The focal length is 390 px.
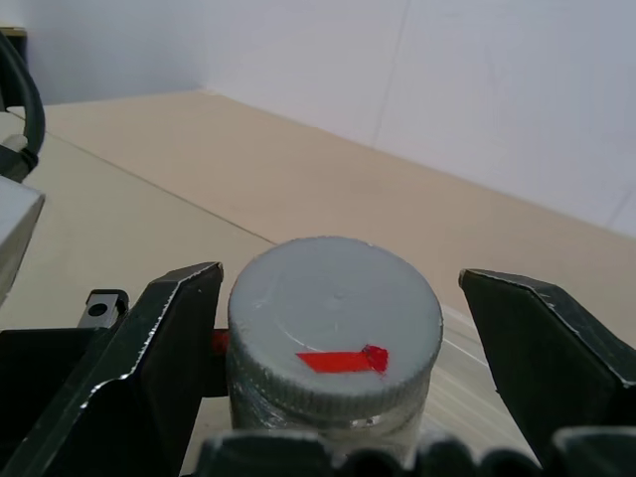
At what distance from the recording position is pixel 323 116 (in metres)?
0.73

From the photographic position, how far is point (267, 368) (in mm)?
68

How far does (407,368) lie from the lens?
70 mm

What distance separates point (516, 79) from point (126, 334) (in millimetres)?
655

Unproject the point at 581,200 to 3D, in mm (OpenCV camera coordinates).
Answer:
(403, -58, 583)

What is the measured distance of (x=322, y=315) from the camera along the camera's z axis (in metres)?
0.07

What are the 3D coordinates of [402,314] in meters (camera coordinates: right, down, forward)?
(0.018, 0.015, 0.079)

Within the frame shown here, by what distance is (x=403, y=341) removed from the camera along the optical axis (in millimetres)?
74

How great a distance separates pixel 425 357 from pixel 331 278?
0.02 meters

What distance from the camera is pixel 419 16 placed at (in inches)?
23.62

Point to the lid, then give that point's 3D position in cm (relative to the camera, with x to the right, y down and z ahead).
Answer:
(332,309), at (0.4, 1.3, 7.4)

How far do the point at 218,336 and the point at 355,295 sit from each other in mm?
42

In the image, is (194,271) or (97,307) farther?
(97,307)

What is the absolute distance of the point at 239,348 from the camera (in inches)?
2.92

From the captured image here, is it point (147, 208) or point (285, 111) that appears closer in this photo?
point (147, 208)

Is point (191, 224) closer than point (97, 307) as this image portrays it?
No

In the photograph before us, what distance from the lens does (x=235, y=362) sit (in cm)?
7.8

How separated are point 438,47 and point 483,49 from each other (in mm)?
66
